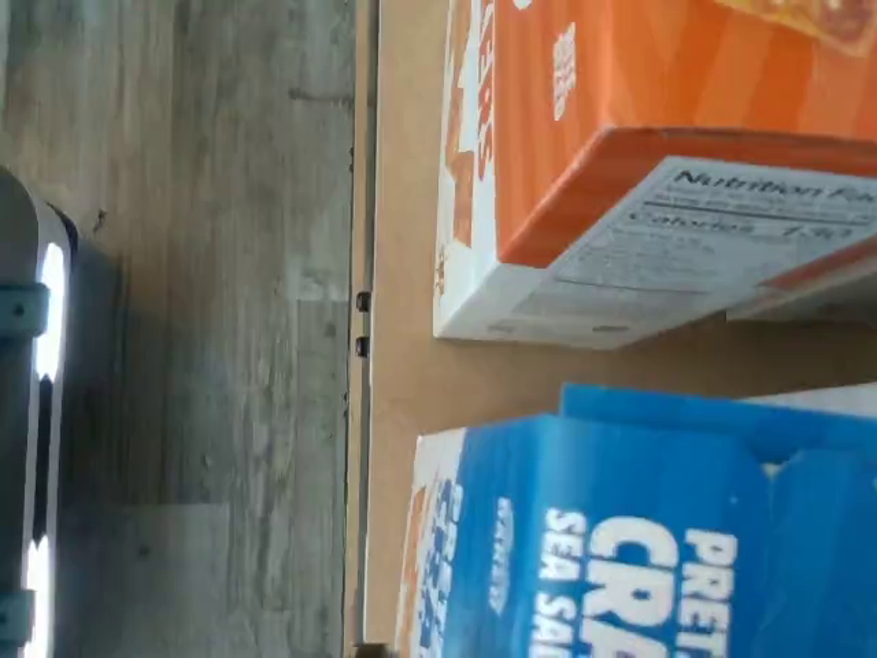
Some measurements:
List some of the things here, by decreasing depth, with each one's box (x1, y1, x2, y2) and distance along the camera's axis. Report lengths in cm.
black device with lights: [0, 167, 77, 658]; 68.4 cm
orange cracker box: [434, 0, 877, 348]; 12.8 cm

